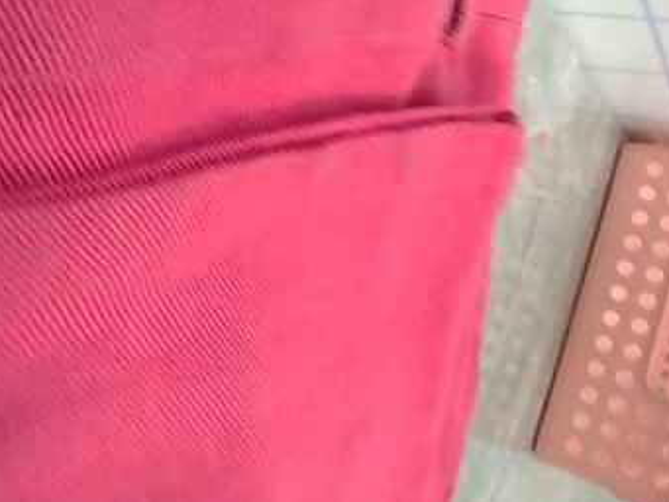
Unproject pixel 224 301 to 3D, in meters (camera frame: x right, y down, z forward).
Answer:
(-0.022, 0.010, 0.155)

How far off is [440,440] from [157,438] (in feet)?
0.455

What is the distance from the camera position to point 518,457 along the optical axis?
43.1 centimetres

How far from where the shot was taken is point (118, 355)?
13.6cm

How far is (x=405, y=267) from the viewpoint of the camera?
21.0 cm

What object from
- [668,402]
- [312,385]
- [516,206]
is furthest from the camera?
[668,402]

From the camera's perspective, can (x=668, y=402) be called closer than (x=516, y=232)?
No

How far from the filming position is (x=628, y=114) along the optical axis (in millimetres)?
433

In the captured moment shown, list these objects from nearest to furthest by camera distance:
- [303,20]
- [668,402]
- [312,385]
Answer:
1. [303,20]
2. [312,385]
3. [668,402]

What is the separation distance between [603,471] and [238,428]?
1.022ft

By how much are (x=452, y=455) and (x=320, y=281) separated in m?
0.133

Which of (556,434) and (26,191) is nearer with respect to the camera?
(26,191)

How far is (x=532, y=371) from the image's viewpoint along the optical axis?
1.360 feet

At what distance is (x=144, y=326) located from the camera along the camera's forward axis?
0.138 m

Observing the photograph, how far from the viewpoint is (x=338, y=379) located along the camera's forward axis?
0.200 m

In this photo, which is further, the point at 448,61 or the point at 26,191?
the point at 448,61

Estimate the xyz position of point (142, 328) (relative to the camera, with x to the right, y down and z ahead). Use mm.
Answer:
(-35, 14, 138)

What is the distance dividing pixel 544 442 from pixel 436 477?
19.1cm

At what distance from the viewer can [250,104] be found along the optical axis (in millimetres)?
146

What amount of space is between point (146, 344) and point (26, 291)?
0.100 feet

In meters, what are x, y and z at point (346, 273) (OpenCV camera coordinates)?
(0.003, 0.005, 0.191)

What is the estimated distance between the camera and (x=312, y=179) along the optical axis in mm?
163

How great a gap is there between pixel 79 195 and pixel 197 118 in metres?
0.028
